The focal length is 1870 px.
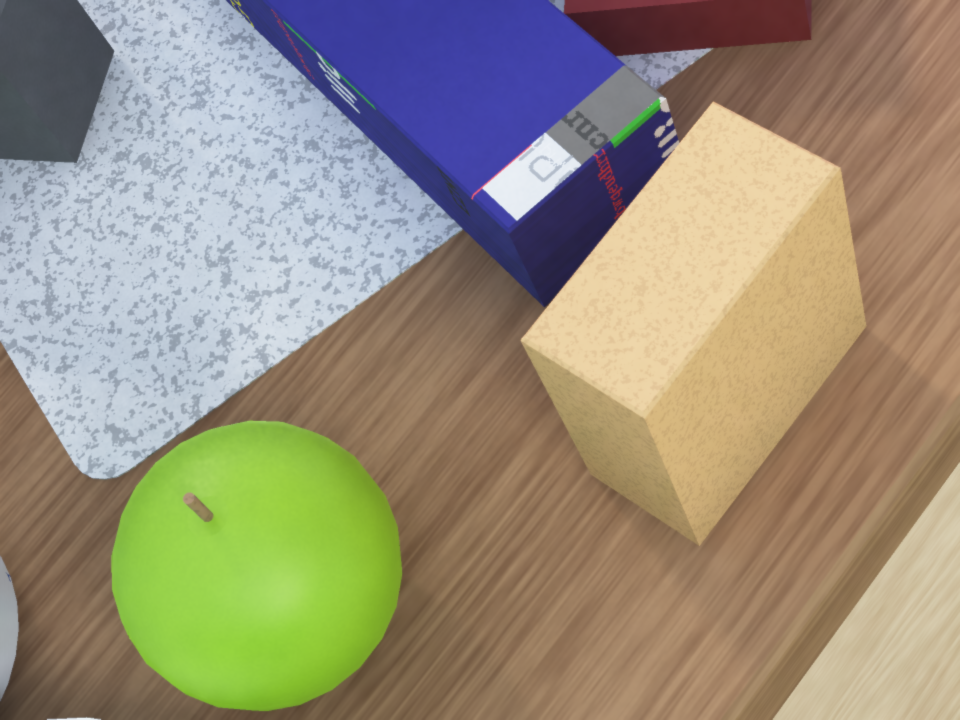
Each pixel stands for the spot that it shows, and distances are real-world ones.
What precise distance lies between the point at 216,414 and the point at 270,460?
0.08 metres

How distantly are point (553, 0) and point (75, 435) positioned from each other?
0.17 m

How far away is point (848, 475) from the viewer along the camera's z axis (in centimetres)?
41.4

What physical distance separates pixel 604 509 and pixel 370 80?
0.12m

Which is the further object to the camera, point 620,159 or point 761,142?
point 620,159

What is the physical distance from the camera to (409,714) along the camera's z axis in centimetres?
41.5

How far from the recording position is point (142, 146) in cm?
50.6

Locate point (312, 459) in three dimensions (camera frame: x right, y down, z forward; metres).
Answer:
(-0.035, 0.021, 0.394)

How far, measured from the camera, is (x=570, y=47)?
43.7 centimetres

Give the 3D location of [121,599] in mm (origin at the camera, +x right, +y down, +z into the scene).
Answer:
(-76, 50, 394)

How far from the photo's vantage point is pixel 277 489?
38.5 cm

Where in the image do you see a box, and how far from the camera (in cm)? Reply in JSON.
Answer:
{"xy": [703, 320], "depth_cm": 36.0}

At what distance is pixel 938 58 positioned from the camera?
455mm

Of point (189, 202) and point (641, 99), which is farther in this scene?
point (189, 202)

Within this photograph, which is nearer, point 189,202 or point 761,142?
point 761,142

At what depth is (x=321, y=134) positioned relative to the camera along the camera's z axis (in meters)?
0.49

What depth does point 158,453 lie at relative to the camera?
1.516 feet

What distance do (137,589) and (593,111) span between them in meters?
0.15
